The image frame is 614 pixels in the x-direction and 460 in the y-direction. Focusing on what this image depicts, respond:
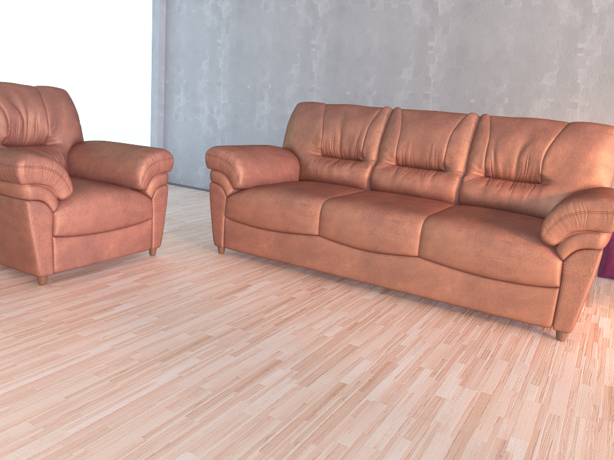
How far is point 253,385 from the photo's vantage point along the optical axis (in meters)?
1.77

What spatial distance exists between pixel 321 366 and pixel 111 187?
5.16ft

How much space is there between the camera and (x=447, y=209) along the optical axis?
283cm

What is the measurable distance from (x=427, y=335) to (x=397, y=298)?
17.7 inches

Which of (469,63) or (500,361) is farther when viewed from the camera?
(469,63)

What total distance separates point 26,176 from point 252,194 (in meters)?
1.17

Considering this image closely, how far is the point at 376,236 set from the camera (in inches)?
105

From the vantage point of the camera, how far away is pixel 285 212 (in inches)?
115

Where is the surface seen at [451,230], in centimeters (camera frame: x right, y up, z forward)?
(68, 0, 249)

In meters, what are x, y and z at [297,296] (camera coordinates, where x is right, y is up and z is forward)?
(-0.05, -0.33, 2.63)

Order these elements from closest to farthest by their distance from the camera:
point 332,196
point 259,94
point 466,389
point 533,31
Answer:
point 466,389 → point 332,196 → point 533,31 → point 259,94

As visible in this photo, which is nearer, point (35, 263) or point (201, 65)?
point (35, 263)

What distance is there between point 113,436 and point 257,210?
5.64 feet

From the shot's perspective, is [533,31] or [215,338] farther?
[533,31]

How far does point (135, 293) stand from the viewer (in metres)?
2.50

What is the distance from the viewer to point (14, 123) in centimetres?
288

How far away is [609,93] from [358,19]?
198cm

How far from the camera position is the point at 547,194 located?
2.84 meters

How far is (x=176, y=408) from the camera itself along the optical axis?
1.60m

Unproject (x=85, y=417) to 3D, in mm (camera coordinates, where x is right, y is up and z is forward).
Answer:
(-635, -537, 1524)

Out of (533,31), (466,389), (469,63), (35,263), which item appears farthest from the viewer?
(469,63)

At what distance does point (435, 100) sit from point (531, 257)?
2.18m

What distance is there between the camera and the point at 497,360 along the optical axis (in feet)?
6.92
